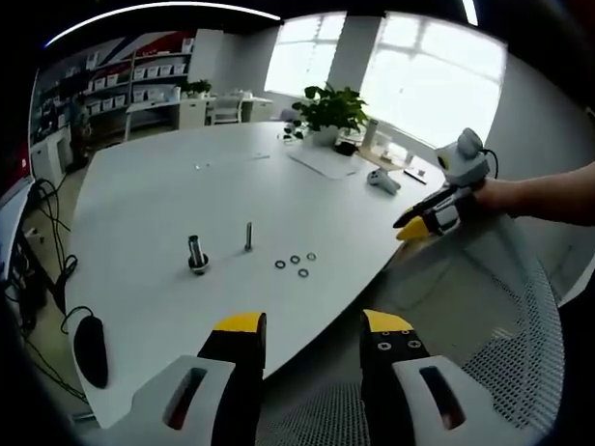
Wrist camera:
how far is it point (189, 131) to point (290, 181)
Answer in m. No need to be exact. It comes to 0.76 m.
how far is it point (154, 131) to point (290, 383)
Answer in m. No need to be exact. It comes to 4.69 m.
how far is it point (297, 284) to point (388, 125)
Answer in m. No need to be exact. It comes to 2.80 m.
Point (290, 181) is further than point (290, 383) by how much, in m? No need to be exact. Around 0.44 m deeper.
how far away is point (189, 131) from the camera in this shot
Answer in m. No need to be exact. It's roughly 0.94 m from the lens.
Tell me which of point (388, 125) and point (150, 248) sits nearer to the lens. Point (150, 248) is nearer the lens.
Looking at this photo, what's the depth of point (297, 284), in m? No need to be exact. 0.34 m, roughly.
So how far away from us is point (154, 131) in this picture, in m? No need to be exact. That's 3.14 m.
